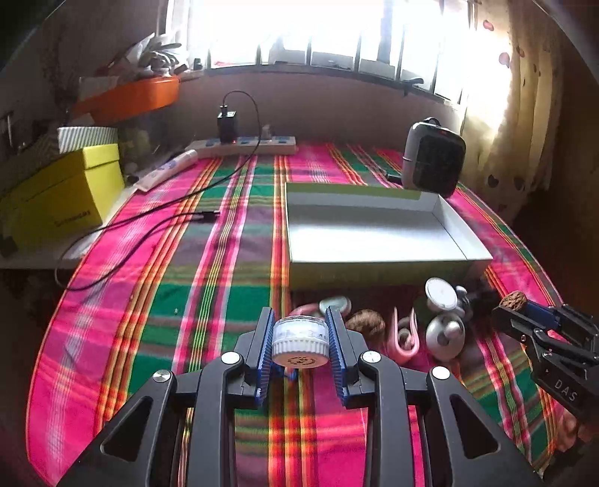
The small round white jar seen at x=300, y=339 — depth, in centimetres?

9.5 cm

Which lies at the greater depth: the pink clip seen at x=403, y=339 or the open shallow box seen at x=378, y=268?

The open shallow box

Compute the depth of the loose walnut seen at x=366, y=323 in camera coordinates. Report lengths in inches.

6.0 in

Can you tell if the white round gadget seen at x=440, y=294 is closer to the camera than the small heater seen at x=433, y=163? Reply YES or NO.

YES

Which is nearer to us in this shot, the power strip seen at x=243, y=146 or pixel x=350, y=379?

Pixel x=350, y=379

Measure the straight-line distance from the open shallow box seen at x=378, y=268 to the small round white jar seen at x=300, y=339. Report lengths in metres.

0.119 m

